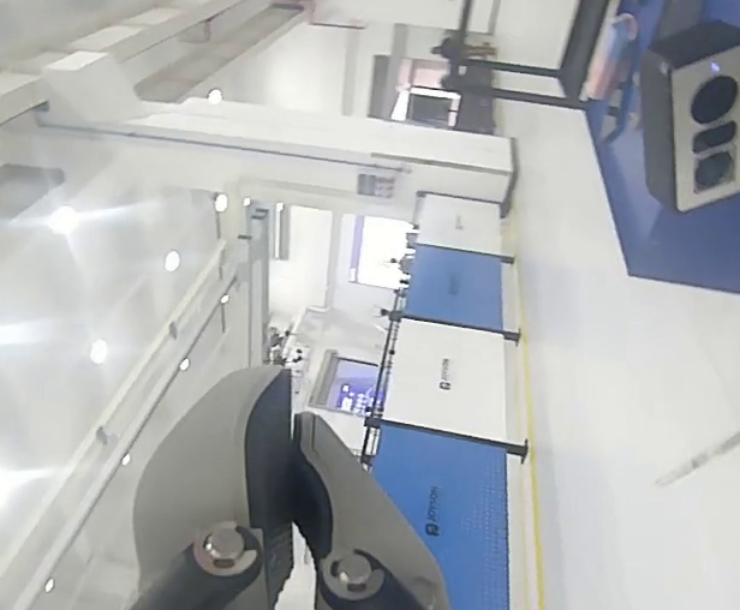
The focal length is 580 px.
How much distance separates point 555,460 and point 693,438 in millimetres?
1442

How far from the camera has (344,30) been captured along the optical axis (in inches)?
320.69

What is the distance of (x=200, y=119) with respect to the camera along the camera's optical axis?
676.5cm

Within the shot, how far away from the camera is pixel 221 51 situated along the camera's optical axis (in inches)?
306.41

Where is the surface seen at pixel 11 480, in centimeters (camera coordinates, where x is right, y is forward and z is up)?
(-326.9, 469.2, -155.1)

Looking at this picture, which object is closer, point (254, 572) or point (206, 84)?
point (254, 572)

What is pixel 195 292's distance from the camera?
6.93 metres

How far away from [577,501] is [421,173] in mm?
4566

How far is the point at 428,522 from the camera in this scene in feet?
11.33

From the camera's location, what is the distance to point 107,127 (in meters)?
5.94

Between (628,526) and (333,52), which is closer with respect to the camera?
(628,526)

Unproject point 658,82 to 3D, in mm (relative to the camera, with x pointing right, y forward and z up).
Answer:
(111, 253, 85)

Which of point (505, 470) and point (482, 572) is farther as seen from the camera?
point (505, 470)

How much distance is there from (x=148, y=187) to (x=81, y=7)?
1.82 metres

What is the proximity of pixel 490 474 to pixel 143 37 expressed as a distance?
18.415ft

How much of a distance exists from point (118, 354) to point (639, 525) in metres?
5.37

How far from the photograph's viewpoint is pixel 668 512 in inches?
80.08

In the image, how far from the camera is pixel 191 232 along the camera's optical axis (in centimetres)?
723.9

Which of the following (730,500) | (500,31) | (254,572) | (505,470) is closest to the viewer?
(254,572)

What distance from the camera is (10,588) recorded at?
423.1 centimetres

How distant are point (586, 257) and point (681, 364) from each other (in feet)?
5.42

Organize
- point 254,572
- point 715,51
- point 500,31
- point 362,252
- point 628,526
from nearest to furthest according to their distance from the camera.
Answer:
point 254,572 < point 715,51 < point 628,526 < point 500,31 < point 362,252

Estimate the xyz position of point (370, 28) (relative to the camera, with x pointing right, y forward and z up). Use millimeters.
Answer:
(-24, 8053, 3460)
